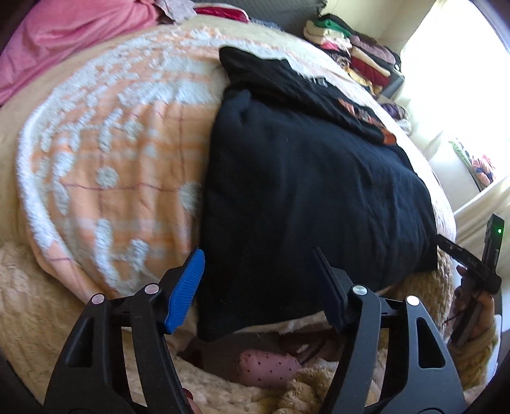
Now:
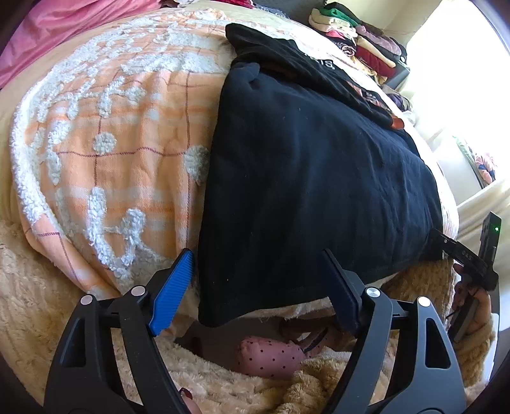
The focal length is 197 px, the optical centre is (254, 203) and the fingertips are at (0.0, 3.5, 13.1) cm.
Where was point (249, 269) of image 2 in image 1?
[241, 291]
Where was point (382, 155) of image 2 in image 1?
[371, 176]
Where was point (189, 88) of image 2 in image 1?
[183, 122]
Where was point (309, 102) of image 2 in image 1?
[297, 130]
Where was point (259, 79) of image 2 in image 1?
[250, 109]
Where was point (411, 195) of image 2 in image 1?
[402, 210]
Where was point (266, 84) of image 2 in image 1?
[256, 114]
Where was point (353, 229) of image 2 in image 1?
[340, 250]
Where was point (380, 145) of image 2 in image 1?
[369, 166]
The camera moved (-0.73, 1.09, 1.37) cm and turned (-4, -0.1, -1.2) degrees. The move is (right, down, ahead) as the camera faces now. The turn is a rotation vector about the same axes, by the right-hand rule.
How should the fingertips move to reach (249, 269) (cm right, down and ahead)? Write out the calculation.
In image 1: (241, 291)
Lens distortion: small
Corrected for the turn = (241, 291) rotated by (4, 0.1, 1.2) degrees = (240, 275)
Disparity in x = 240 - 249 = -9 px, too small to triangulate
Estimated depth: about 11.5 cm
Right of the camera: about -0.3 cm
Down from the camera: about 4.1 cm
From the fingertips = (right, down, depth) - fingertips = (-0.3, 4.1, 11.5) - (0.0, 3.5, 13.1) = (-0.3, 0.6, -1.6) cm
Would the fingertips close on that exact spot? yes
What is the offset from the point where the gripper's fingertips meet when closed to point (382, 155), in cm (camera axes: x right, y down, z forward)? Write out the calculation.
In image 1: (371, 176)
Lens distortion: too large to triangulate
Estimated depth: about 18.9 cm
Right of the camera: about 14.9 cm
Down from the camera: about -5.6 cm
From the fingertips = (right, down, depth) - fingertips = (14.9, -5.6, 18.9) - (0.0, 3.5, 13.1) = (14.9, -9.1, 5.8) cm
Would the fingertips close on that exact spot? no
